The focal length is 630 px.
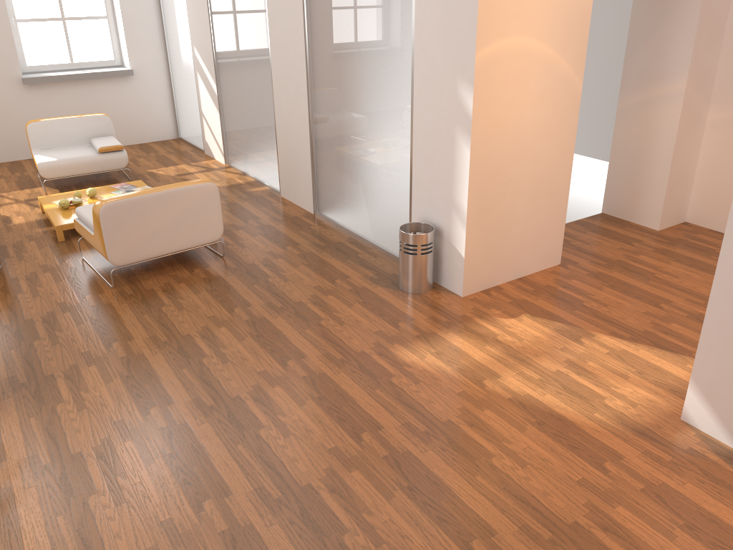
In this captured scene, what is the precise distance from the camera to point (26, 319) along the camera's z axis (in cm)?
423

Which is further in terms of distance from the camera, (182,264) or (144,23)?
(144,23)

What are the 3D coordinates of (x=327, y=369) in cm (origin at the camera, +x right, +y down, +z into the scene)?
(-22, 54, 364)

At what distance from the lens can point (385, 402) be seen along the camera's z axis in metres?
3.35

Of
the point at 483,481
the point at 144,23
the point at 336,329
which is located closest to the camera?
the point at 483,481

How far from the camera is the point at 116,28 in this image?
856 centimetres

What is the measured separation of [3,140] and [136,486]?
6.79 meters

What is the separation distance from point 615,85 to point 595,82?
0.27 metres

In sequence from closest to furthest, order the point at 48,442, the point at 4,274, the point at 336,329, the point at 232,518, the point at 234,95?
the point at 232,518 < the point at 48,442 < the point at 336,329 < the point at 4,274 < the point at 234,95

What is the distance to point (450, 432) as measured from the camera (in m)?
3.11

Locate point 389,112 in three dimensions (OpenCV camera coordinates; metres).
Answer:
(0.17, -1.19, 4.68)

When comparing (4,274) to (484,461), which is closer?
(484,461)

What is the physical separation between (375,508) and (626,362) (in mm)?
1829

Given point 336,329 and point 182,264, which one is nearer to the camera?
point 336,329

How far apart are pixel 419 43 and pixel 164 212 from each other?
2174 mm

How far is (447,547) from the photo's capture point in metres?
2.48

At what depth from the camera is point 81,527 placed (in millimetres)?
2601

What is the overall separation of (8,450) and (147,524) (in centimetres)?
94

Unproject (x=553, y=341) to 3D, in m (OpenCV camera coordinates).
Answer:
(1.15, 0.41, 3.88)

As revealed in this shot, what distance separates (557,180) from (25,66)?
7.03 m

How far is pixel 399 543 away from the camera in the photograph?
8.21 ft

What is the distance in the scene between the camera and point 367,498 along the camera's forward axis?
2.72 meters

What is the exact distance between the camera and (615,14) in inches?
281
